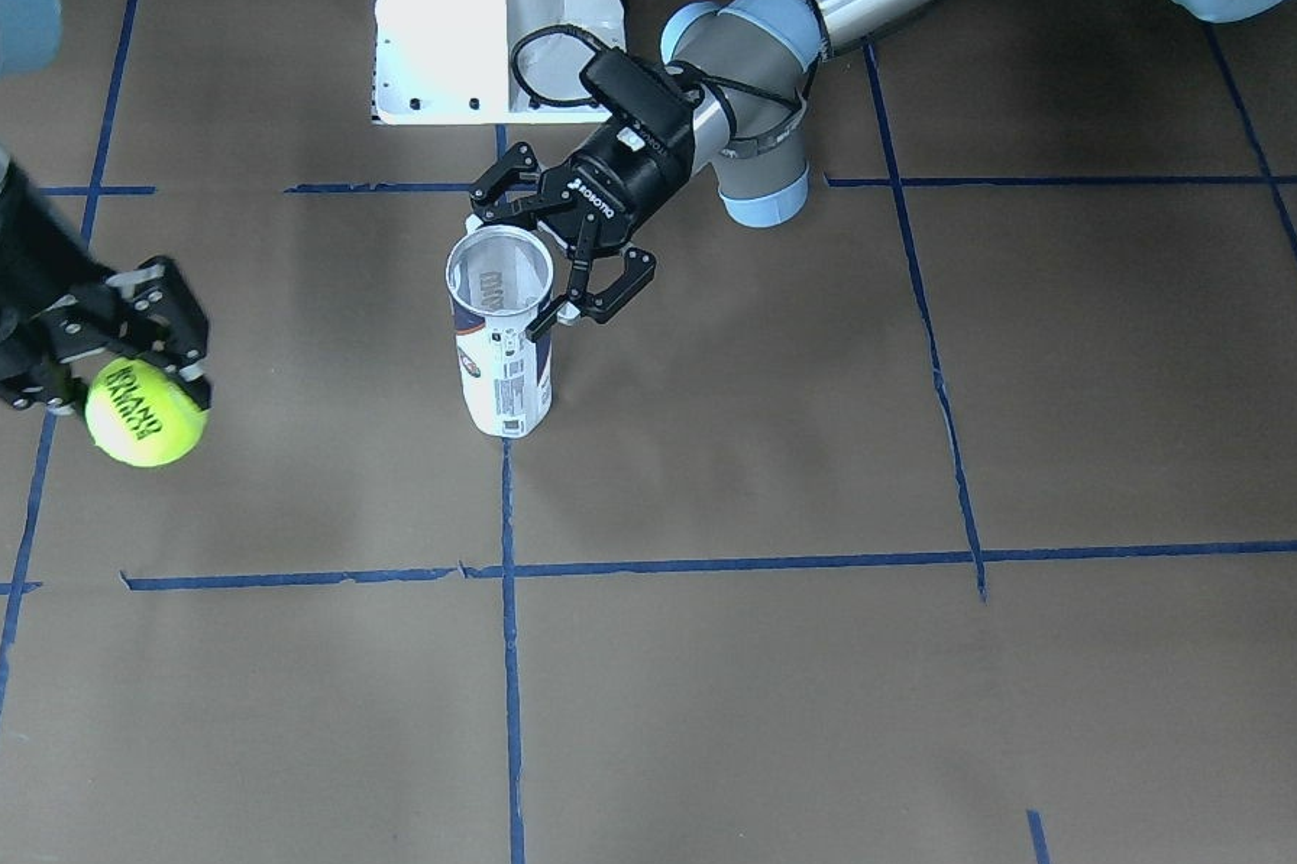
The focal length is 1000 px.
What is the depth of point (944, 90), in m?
1.076
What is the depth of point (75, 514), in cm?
83.9
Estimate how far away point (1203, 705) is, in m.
0.813
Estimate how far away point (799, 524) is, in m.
0.862
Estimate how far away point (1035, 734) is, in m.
0.797
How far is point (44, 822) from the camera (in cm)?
74.4
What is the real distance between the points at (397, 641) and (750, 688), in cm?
28.7
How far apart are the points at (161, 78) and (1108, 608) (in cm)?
103.4
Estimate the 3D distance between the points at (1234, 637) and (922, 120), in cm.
58.4
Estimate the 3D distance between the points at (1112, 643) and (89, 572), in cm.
84.7
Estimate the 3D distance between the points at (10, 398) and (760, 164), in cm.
57.1
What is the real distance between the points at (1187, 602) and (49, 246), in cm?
88.8
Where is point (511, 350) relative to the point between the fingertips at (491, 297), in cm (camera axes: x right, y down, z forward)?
1.4, 3.8, 0.8
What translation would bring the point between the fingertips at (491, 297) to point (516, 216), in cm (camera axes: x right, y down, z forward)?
1.8, -6.1, 0.7
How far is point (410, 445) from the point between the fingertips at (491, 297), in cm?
20.2
